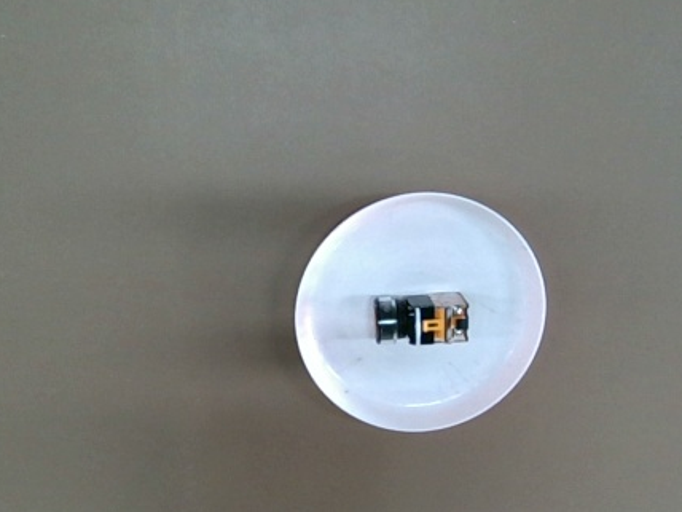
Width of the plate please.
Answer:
Around 184 mm.
